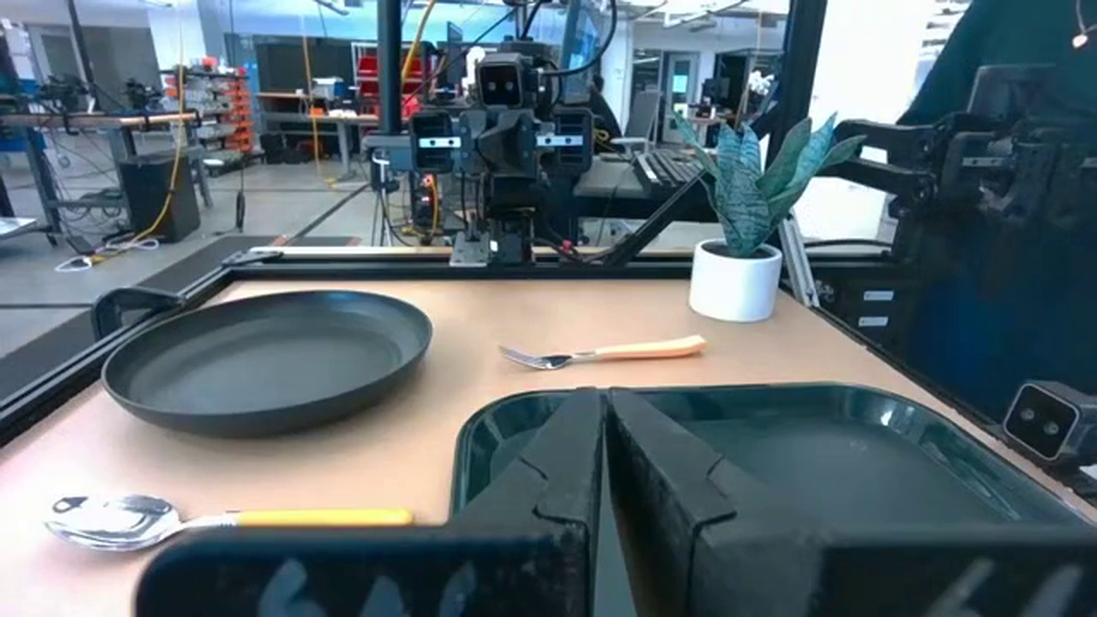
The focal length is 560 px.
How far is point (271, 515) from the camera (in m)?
0.383
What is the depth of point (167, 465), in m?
0.427
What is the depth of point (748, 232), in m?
0.741
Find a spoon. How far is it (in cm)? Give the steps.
Location: (108, 523)
Edges: (45, 523), (408, 523)
Size in the image = 408 − 45 = 363 px
Physical size ≈ 23.0 cm
Depth = focal length × physical size ÷ size in the image = 560 × 23.0 ÷ 363 = 35.5 cm
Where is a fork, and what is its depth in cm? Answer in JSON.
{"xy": [688, 345], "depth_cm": 64.1}
